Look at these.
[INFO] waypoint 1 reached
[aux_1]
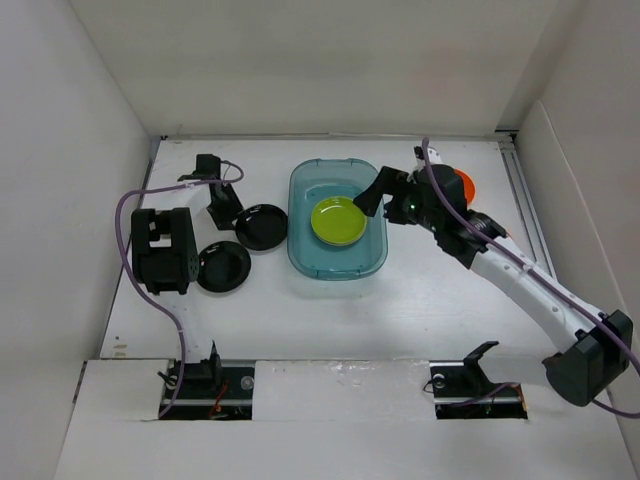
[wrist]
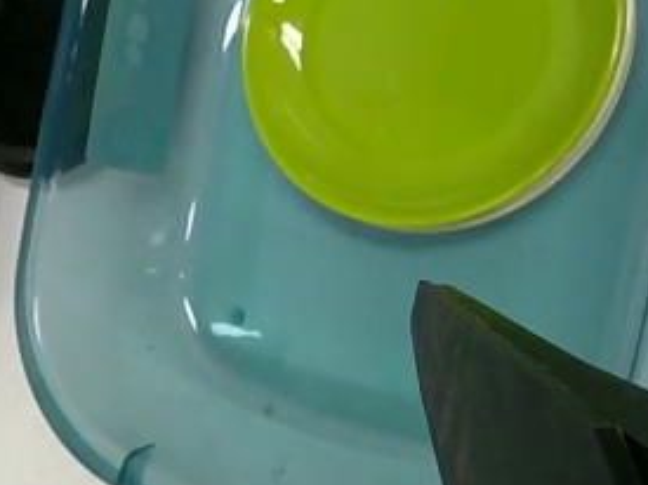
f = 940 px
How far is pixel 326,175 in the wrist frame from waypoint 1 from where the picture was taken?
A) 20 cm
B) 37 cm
B) 37 cm

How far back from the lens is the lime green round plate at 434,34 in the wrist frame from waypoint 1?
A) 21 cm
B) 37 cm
B) 37 cm

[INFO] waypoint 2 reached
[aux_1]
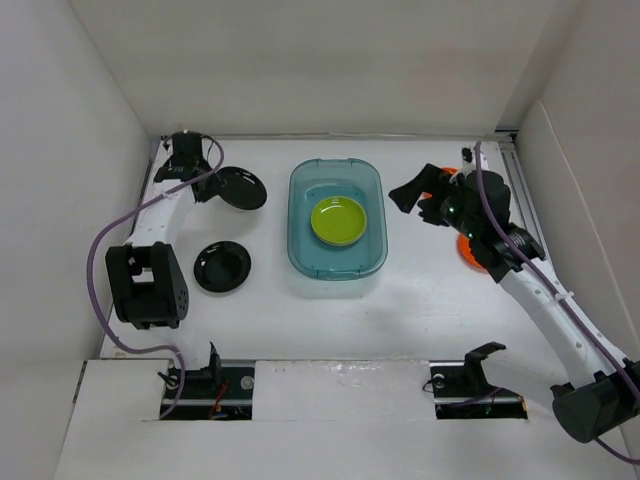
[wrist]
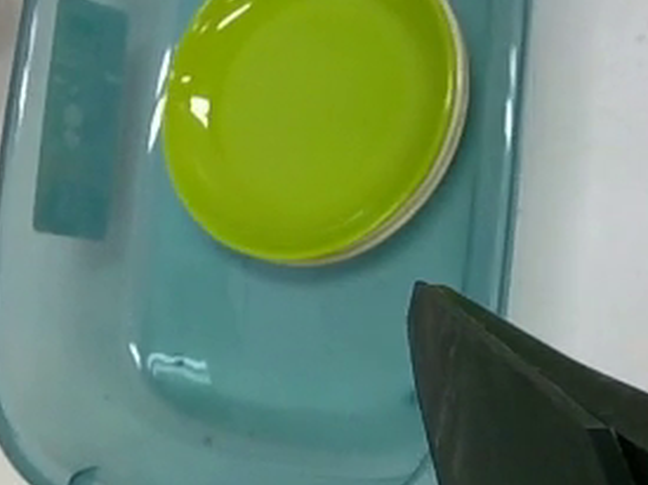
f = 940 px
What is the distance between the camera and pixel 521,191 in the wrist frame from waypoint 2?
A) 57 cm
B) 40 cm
B) 40 cm

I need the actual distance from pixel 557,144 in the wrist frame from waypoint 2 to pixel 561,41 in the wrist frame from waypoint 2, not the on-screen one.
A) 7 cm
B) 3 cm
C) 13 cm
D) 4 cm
D) 4 cm

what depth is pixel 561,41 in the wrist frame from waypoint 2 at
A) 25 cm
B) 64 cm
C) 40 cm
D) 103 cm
C) 40 cm

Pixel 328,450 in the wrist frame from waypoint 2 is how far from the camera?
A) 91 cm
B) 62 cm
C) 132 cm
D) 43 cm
D) 43 cm

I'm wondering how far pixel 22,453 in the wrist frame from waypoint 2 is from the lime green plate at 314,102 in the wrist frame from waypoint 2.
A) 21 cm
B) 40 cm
A) 21 cm

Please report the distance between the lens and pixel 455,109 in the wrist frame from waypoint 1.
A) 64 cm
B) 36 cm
B) 36 cm

